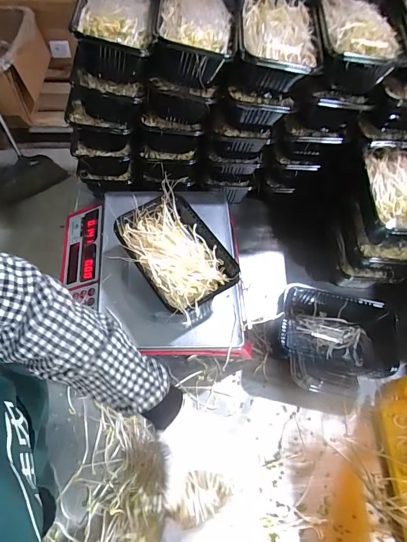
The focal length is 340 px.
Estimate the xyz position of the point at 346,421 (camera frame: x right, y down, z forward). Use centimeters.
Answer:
(22.8, 24.9, 56.9)

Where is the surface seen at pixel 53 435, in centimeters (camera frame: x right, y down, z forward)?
(-24.0, 26.6, 49.9)

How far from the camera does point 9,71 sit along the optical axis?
1521 millimetres

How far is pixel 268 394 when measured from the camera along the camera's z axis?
1.896ft

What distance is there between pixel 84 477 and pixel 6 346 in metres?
0.280

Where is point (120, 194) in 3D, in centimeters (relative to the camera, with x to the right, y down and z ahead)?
(-15.4, -13.3, 62.2)

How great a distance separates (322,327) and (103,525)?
469mm

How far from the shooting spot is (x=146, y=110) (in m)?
0.584

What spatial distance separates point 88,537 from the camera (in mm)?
436

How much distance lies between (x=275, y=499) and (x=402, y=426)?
0.230 metres

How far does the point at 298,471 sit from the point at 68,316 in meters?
0.435

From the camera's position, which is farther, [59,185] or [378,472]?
[59,185]

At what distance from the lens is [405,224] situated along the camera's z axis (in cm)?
56.2

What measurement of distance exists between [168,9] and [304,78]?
22.5 centimetres

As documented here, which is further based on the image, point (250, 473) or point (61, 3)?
point (61, 3)

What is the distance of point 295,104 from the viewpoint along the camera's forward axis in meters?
0.602

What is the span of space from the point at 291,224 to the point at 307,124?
8.49 inches

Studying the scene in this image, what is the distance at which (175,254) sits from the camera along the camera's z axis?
508 millimetres

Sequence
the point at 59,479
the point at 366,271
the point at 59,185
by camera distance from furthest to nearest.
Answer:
the point at 59,185, the point at 366,271, the point at 59,479

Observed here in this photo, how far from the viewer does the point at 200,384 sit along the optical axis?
0.571 metres

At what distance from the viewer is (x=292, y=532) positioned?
482 mm

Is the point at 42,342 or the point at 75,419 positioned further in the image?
the point at 75,419

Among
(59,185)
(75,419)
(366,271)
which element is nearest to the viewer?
(75,419)
